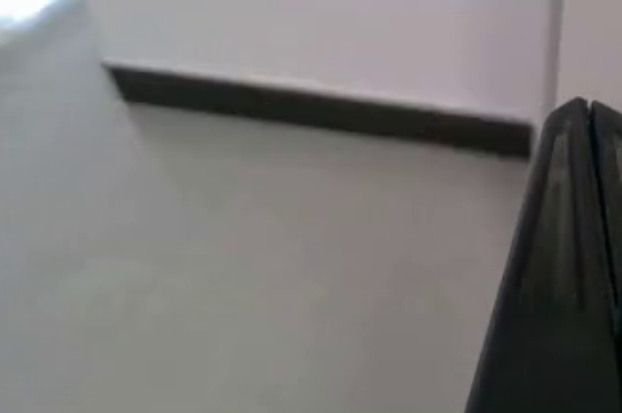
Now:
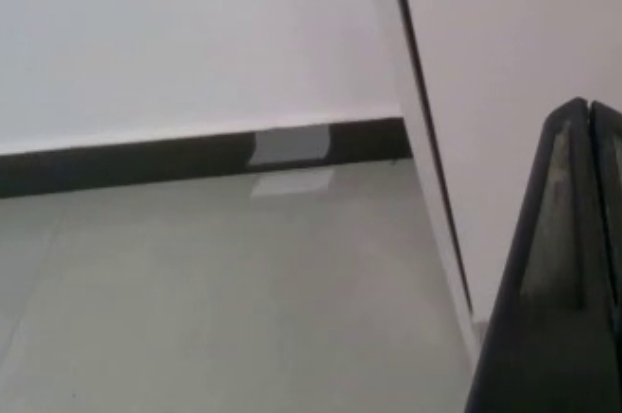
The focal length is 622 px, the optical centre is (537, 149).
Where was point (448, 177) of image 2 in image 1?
hidden
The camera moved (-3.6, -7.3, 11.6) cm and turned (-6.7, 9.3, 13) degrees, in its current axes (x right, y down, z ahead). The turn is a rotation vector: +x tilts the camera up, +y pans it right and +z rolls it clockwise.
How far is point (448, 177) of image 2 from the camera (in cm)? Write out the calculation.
Same point in image 1: hidden, so can't triangulate
Estimated depth ~ 26.0 cm
